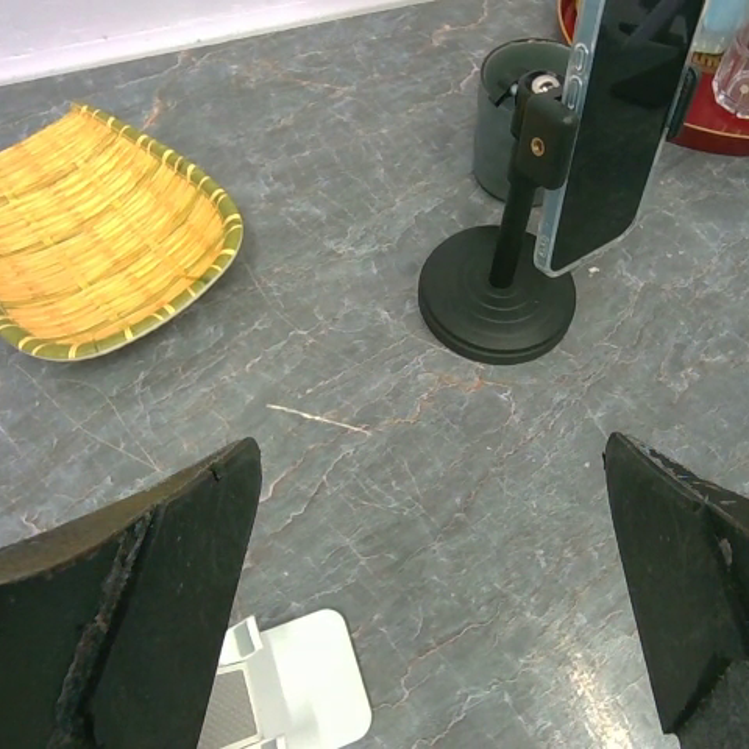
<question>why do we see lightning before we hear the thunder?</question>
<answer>because light travels much faster than sound.</answer>
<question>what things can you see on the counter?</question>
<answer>woven basket, phone on a black stand, dark cup, red tray with glassware, thin stick, white plastic item</answer>
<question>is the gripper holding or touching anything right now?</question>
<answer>no, it doesn't look like it's holding anything.</answer>
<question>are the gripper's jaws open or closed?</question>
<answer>they're wide open</answer>
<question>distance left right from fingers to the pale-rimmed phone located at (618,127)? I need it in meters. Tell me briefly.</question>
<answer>Best guess: 0.083 m to the right.</answer>
